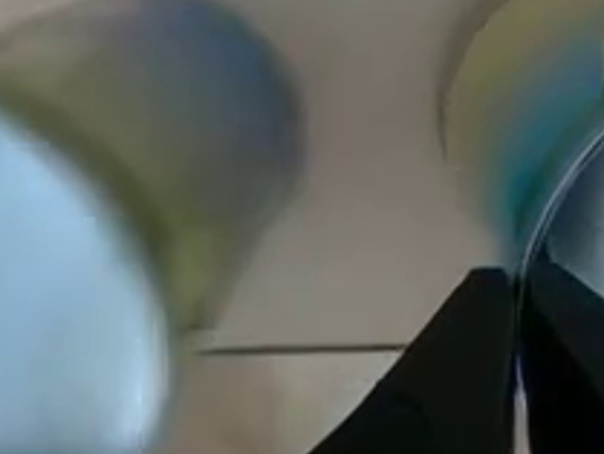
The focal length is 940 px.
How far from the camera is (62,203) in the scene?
0.404 ft

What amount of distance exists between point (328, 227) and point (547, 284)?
16.5cm

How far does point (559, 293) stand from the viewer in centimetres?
9.4

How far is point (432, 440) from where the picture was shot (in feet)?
0.216

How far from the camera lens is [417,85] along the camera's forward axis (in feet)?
0.800

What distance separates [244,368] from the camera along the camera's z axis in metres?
0.289

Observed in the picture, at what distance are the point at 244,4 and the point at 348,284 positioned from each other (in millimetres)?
83

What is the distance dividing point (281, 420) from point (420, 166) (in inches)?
3.70

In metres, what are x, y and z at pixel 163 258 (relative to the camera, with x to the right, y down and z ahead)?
(-0.018, 0.004, 0.133)

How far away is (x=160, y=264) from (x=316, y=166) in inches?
5.01

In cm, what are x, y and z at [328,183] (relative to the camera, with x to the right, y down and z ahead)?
(0.8, -1.2, 25.6)

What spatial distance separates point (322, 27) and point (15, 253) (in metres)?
0.135

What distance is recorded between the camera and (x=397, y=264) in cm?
26.1

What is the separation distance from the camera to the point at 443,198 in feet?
0.827

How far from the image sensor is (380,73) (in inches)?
9.63

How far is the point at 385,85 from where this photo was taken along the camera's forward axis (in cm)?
24.5

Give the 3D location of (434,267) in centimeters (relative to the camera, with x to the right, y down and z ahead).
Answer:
(3.7, 1.1, 25.9)
